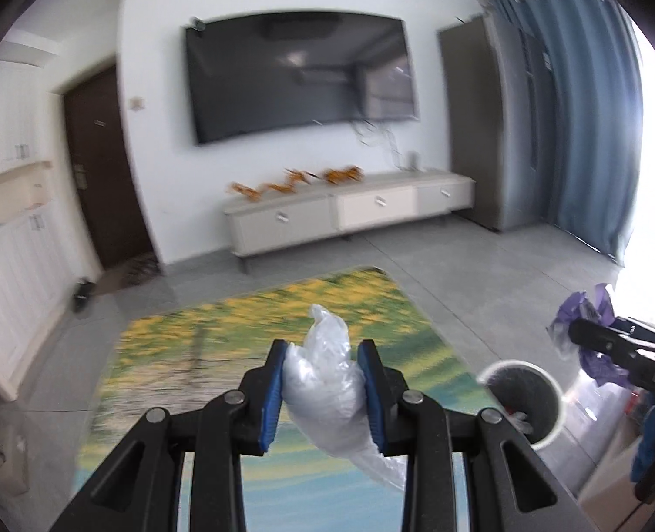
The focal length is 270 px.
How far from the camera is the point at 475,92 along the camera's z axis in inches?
58.06

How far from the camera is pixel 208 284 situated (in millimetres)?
1539

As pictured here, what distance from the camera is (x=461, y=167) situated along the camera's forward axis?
1.942 metres

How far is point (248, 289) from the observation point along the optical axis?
1438 millimetres

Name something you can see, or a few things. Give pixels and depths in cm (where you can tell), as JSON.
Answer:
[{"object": "wall TV", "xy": [301, 74], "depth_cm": 139.1}, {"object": "crumpled clear plastic bag", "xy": [328, 388]}, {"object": "low TV cabinet", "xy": [350, 210], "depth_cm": 165.6}, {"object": "round white trash bin", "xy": [522, 401], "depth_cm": 49.5}, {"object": "purple wrapper", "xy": [581, 314]}]

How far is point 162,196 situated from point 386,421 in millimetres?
1899

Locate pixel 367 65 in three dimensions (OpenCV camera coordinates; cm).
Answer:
(28.5, -140.5, 146.7)

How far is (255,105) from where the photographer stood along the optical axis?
1401 mm

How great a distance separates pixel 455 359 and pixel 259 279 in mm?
1323

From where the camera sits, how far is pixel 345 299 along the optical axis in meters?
0.496

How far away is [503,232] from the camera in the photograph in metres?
1.795

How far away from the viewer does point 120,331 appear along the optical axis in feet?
3.881

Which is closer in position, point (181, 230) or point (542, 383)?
point (542, 383)

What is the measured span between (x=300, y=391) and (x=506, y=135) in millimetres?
2055

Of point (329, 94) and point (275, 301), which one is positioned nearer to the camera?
point (275, 301)

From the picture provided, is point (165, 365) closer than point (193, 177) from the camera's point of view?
Yes

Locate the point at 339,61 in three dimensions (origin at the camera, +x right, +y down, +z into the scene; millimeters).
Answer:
(86, -1373, 1410)

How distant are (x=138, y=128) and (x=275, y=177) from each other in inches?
41.20
